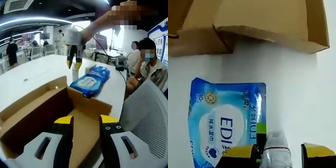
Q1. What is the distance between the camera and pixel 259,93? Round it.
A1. The camera is 18 centimeters from pixel 259,93.

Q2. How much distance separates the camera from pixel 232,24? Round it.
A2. The camera is 15 centimeters from pixel 232,24.

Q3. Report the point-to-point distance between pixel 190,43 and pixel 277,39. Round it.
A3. Estimated: 14 centimeters.

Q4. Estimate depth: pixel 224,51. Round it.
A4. Pixel 224,51 sits about 23 centimeters away.

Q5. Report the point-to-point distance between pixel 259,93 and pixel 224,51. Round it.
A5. Estimated: 10 centimeters.

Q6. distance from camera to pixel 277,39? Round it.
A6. About 17 centimeters from the camera.

